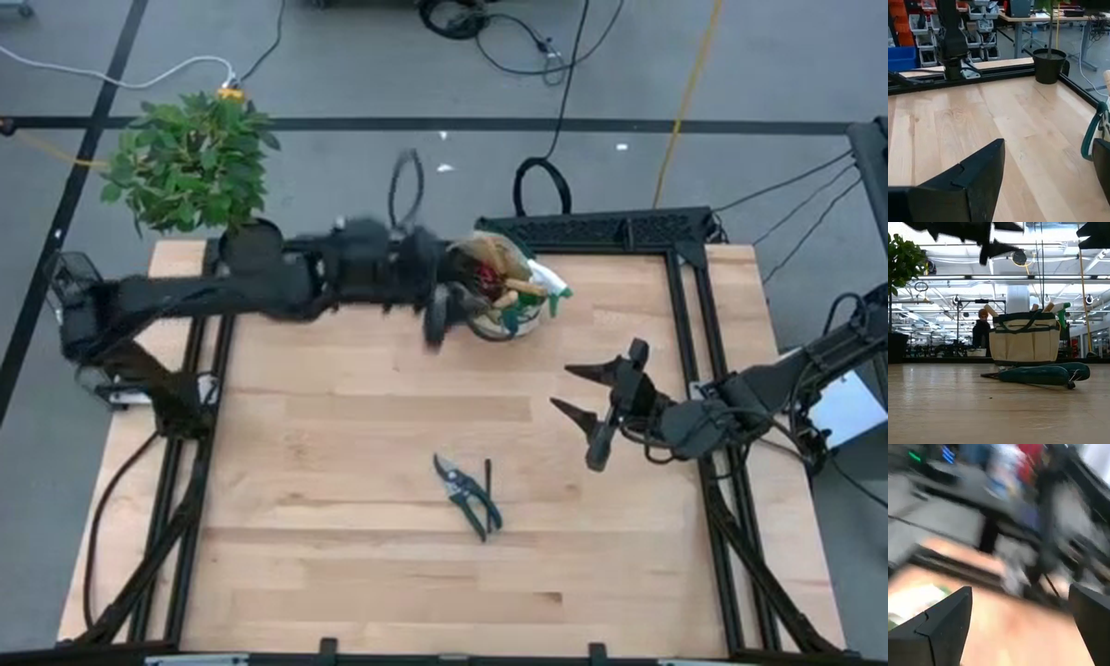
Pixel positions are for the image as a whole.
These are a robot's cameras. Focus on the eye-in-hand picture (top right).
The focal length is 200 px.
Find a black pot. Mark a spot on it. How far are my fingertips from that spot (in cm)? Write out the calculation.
Where the fingertips would meet: at (1048, 146), depth ~ 10.9 cm
Black pot: at (1050, 65), depth ~ 67.3 cm
Forward = object depth - fingertip depth = 67.3 - 10.9 = 56.4 cm
Right of the fingertips ~ 6.1 cm
Down from the fingertips ~ -17.7 cm
Total distance = sqrt(forward**2 + right**2 + down**2) = sqrt(56.4**2 + 6.1**2 + (-17.7)**2) = 59.4 cm
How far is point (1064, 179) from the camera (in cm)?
38.6
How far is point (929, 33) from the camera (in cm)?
198.0
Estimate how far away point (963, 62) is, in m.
0.733
